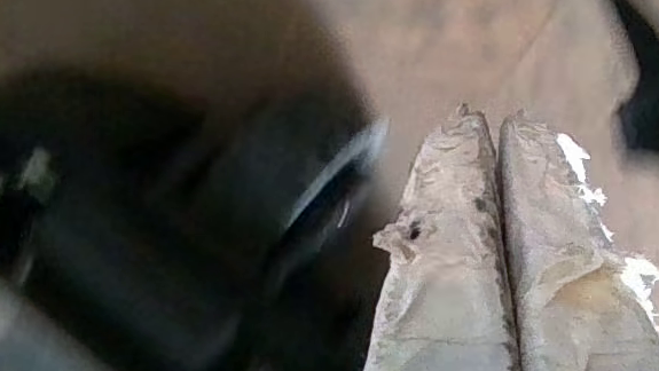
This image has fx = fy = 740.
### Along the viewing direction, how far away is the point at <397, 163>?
19.9 inches

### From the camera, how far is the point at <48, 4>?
24.6 inches

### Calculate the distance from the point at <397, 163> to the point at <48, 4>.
12.7 inches

